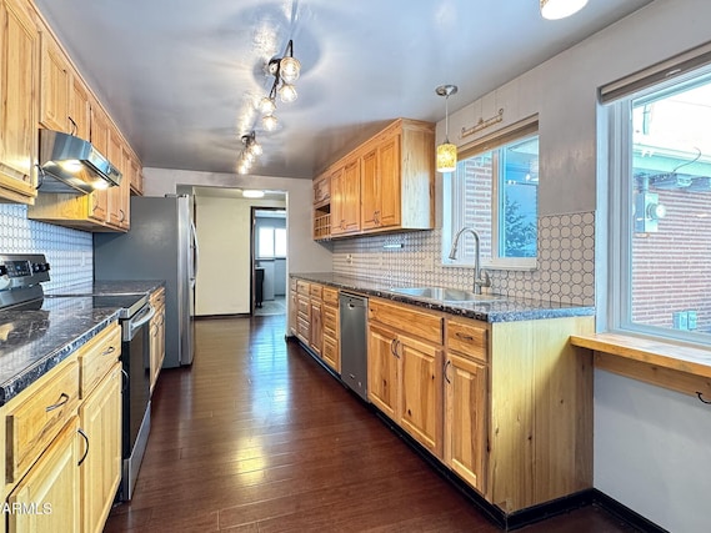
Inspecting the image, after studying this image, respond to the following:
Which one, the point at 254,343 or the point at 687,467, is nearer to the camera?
the point at 687,467

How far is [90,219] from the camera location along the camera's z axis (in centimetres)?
230

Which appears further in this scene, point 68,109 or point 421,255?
point 421,255

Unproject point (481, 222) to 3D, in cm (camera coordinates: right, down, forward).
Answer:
(91, -32, 276)

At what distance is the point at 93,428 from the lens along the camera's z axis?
128cm

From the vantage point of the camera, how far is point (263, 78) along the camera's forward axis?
7.37ft

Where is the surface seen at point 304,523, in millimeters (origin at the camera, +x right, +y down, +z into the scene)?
(-220, 1099, 1596)

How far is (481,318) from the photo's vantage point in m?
1.66

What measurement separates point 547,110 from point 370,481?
2.17 meters

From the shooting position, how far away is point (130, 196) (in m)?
3.64

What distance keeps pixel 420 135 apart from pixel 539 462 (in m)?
2.33

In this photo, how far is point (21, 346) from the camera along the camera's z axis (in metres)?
1.02

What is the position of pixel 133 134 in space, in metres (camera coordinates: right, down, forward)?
(-1.96, -1.16, 3.23)

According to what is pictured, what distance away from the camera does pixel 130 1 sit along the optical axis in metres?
1.55

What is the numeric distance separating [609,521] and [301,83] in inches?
108

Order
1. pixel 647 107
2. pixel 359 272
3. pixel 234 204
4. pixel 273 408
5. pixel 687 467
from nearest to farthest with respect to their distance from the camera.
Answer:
pixel 687 467, pixel 647 107, pixel 273 408, pixel 359 272, pixel 234 204

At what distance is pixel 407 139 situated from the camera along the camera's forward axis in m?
2.96

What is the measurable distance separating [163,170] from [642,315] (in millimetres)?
4741

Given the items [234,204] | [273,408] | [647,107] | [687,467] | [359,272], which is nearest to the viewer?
[687,467]

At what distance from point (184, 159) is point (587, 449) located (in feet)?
14.0

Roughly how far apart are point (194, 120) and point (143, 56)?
951 mm

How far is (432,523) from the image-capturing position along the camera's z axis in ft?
5.33

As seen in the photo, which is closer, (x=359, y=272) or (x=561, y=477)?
(x=561, y=477)
